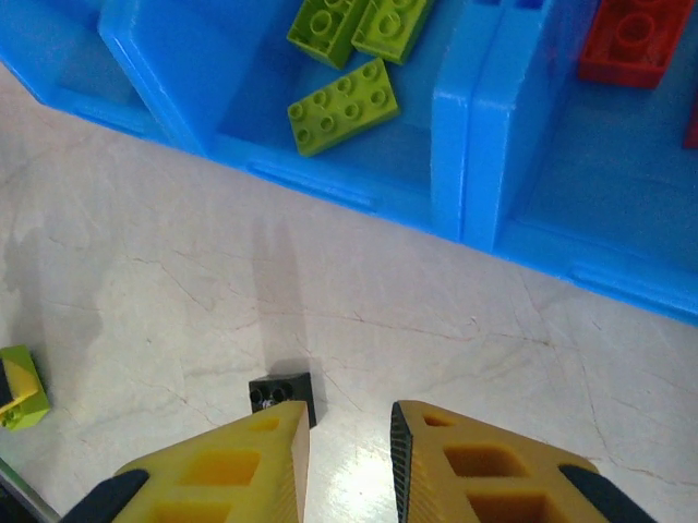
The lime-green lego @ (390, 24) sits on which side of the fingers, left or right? My answer: right.
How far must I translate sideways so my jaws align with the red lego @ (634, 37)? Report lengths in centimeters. Approximately 12.0 centimeters right.
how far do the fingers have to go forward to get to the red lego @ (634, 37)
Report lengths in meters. About 0.135 meters.
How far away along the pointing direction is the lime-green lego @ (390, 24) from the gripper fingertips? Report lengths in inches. The lime-green lego @ (390, 24) is 7.8 inches ahead.
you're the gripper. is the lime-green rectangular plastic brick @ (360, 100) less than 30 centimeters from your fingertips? Yes.
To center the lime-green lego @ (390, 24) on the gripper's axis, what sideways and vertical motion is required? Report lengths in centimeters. It's 2.3 centimeters right and 8.7 centimeters up.
